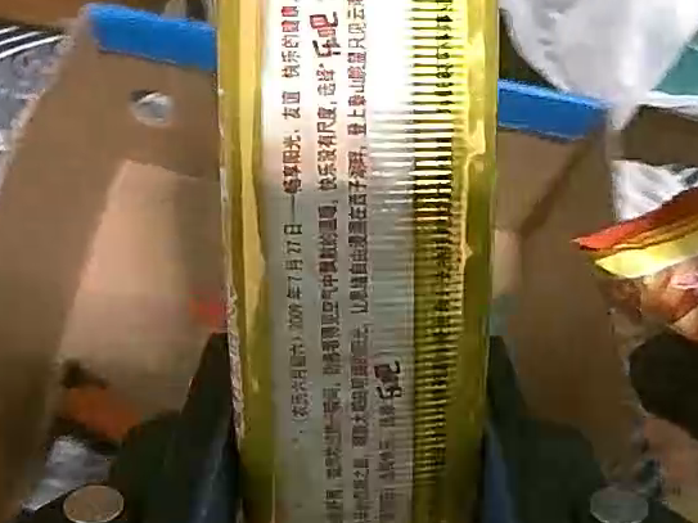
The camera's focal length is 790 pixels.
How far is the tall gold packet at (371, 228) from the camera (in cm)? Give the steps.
Physical size ≈ 3.1 cm
Opposite edges: (224, 228), (489, 228)
Size in the image = 489 − 224 = 265 px
Distance = focal length × physical size ÷ size in the image = 790 × 3.1 ÷ 265 = 9.2 cm
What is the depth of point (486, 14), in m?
0.089
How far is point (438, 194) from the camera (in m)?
0.089
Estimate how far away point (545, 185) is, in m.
0.361
